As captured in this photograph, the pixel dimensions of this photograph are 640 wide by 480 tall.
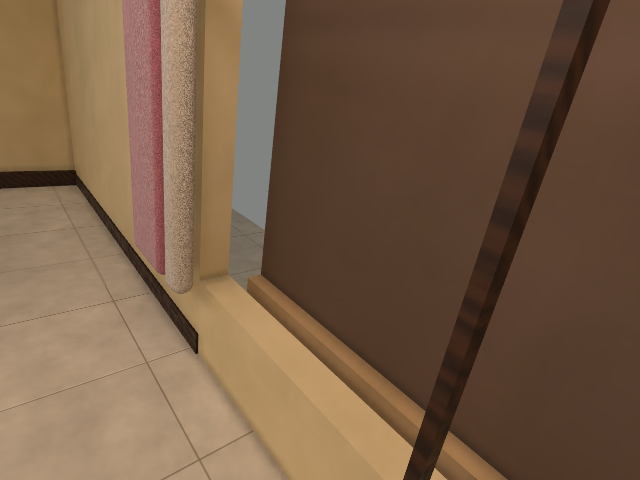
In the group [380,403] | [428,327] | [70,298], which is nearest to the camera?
[428,327]

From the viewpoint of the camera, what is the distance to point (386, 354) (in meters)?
1.060

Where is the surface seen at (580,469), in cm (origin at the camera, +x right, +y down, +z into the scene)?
(49.9, 43.9, 71.5)

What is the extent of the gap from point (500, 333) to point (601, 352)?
0.177 m

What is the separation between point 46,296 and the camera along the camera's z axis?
5.847 ft

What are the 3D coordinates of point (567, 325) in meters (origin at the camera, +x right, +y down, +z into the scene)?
(0.461, 0.159, 0.696)

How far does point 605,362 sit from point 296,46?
111.8cm

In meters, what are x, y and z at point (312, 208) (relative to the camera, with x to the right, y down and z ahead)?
(-0.024, -0.103, 1.217)

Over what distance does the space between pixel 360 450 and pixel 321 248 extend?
22.96 inches

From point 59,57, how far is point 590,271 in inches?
145.96

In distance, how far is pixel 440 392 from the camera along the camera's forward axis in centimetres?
49.8

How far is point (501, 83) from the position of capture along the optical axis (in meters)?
0.722

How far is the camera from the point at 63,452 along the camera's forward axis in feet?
3.643

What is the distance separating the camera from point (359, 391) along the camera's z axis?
108.1 cm

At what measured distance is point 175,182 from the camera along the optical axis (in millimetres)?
1155

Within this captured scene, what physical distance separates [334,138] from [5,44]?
3.050 meters

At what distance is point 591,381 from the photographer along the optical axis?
679 millimetres

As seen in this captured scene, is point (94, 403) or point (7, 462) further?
point (94, 403)

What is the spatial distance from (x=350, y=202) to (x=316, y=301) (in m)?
0.385

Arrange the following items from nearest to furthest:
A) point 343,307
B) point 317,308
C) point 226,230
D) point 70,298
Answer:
point 343,307, point 317,308, point 226,230, point 70,298

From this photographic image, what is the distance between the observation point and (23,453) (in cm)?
109.1

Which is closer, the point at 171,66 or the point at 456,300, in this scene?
the point at 456,300

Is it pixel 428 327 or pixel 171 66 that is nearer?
pixel 428 327
